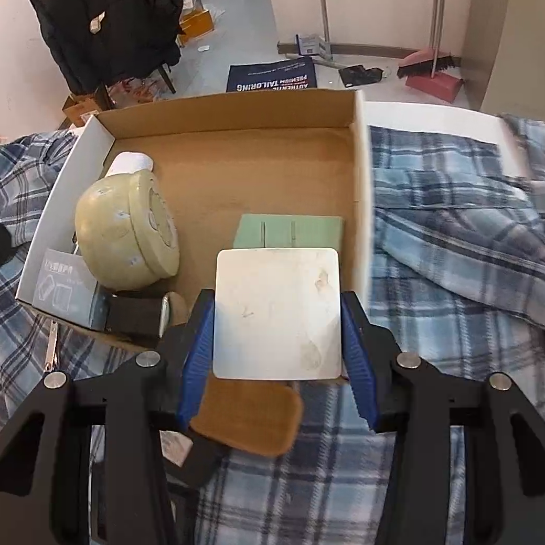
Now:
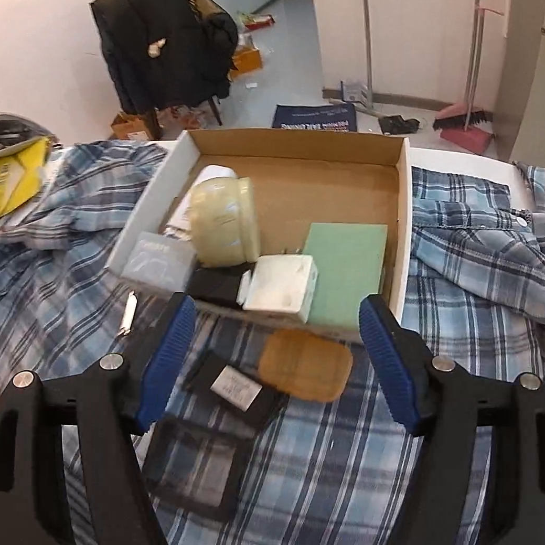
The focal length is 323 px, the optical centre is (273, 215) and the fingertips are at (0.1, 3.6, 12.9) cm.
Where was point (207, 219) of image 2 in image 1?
[94, 235]
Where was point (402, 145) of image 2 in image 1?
[354, 100]
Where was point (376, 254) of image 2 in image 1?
[329, 252]
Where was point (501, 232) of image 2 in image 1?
[495, 210]
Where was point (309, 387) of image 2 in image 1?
[253, 432]
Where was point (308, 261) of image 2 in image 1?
[241, 269]
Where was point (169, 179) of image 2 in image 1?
[74, 178]
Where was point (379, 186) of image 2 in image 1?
[328, 156]
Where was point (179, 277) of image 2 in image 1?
[84, 305]
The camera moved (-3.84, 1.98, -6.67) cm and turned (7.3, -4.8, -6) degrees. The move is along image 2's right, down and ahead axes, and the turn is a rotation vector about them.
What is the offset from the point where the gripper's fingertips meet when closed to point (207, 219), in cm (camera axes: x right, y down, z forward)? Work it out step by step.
Same point in image 1: (94, 235)
Lens distortion: too large to triangulate
Estimated depth ~ 23.0 cm
Right of the camera = (x - centre x) * depth / focal length = (207 - 273) * 23.0 / 323 = -4.7 cm
Down from the camera = (y - centre y) * depth / focal length = (219 - 215) * 23.0 / 323 = 0.3 cm
Offset = (right, down, depth) - fingertips = (-4.7, 0.3, 23.0) - (0.1, 3.6, 12.9) = (-4.8, -3.3, 10.1) cm
Between the fingers? no
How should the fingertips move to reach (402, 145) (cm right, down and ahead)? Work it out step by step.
Same point in image 1: (354, 100)
Lens distortion: too large to triangulate
Estimated depth ~ 28.1 cm
Right of the camera ~ 12.0 cm
Down from the camera ~ -6.5 cm
Offset = (right, down, depth) - fingertips = (12.0, -6.5, 28.1) - (0.1, 3.6, 12.9) = (11.9, -10.1, 15.2) cm
Between the fingers? no
